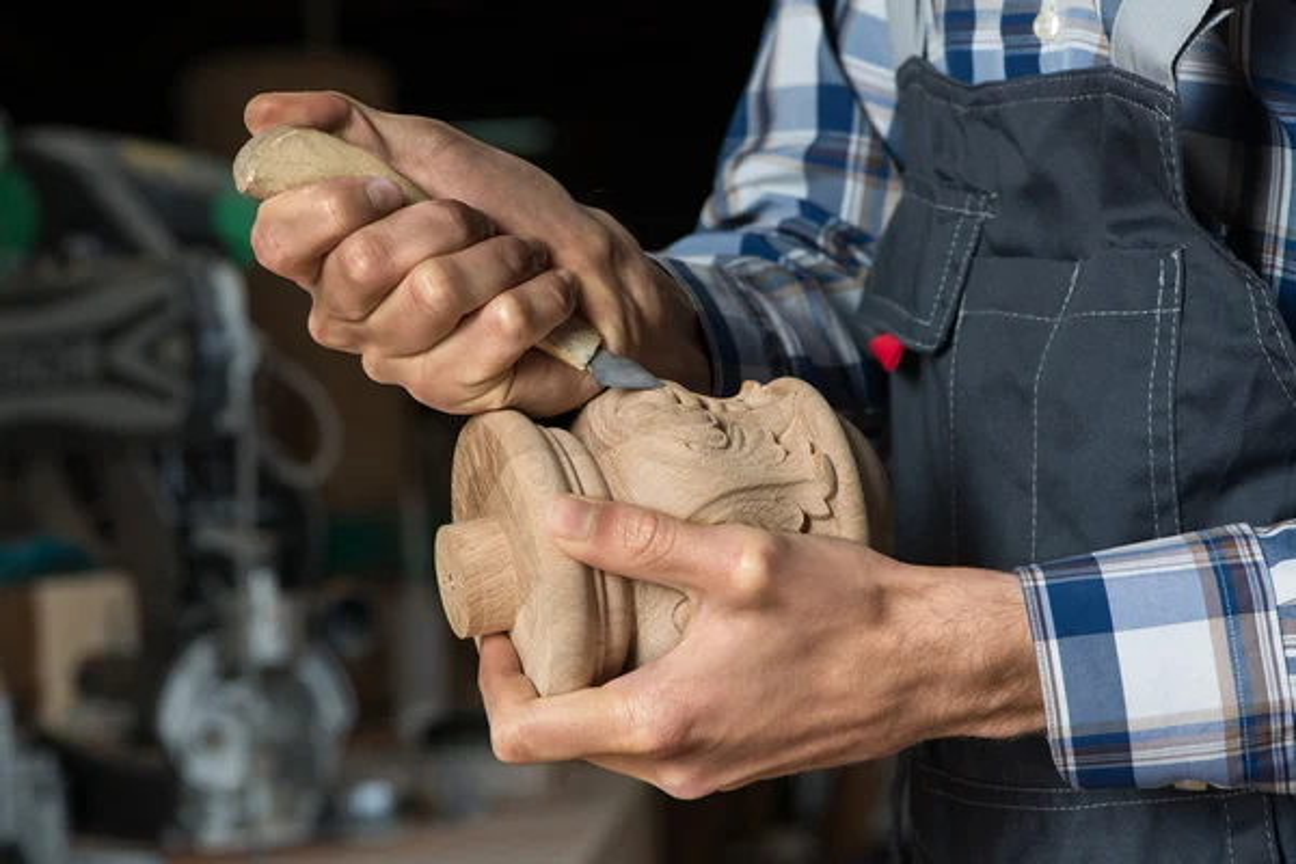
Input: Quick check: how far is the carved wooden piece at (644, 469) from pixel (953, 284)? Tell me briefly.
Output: approx 19.3 cm
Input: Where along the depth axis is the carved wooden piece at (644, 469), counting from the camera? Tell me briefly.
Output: Estimated at 82.5 cm.
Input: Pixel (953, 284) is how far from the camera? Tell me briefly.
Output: Around 96.2 cm.
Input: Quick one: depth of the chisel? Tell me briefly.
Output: Around 81.7 cm.
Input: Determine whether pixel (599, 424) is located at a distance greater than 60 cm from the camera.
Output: yes
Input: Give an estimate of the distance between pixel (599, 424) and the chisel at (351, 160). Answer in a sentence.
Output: My estimate is 12.2 cm.
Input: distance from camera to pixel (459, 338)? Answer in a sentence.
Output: Pixel (459, 338) sits about 82.9 cm away.
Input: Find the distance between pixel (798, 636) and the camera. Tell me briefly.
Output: Somewhere near 76.7 cm.
